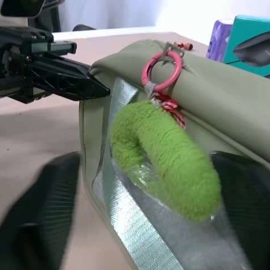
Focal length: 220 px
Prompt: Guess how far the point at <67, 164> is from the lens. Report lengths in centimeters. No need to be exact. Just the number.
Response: 9

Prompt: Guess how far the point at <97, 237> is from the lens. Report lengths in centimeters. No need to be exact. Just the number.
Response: 21

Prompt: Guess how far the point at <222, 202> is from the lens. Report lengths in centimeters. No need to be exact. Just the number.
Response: 9

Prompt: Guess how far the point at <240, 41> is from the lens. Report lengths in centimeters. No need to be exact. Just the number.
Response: 33

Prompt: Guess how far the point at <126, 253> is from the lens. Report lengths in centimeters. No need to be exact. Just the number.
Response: 20

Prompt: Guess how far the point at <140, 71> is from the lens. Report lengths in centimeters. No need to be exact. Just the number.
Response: 13

